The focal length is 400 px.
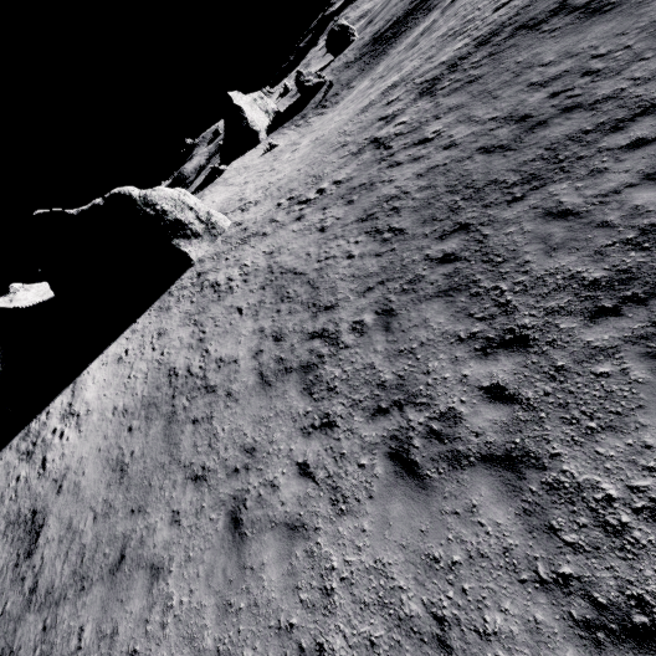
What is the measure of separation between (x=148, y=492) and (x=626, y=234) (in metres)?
12.8

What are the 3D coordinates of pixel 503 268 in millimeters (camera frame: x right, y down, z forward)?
(3561, -1193, 8089)

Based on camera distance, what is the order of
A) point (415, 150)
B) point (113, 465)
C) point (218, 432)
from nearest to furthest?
point (218, 432), point (113, 465), point (415, 150)

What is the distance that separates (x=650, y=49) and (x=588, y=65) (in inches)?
60.7

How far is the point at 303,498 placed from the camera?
25.1 ft

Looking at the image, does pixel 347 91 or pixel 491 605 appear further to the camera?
pixel 347 91

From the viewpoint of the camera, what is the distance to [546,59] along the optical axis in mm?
12446

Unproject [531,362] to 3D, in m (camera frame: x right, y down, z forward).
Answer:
(3.26, 0.55, 6.38)

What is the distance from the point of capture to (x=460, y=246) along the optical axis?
9486mm

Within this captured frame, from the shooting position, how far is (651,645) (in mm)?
3695

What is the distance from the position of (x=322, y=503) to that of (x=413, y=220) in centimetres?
821

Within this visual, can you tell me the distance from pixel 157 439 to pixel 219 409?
287 cm

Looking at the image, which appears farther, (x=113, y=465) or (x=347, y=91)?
(x=347, y=91)

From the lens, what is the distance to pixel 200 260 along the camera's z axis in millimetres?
24283

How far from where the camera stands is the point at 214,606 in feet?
24.2

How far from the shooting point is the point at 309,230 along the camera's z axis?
54.9 feet

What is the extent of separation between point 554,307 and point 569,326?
1.68 ft

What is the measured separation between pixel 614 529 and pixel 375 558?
3208mm

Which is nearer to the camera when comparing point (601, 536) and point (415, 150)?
point (601, 536)

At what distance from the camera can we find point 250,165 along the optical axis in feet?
162

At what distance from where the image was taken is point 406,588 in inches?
214

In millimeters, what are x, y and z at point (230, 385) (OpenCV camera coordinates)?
(-3055, 1812, 12396)

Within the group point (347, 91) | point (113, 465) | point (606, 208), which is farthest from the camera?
point (347, 91)
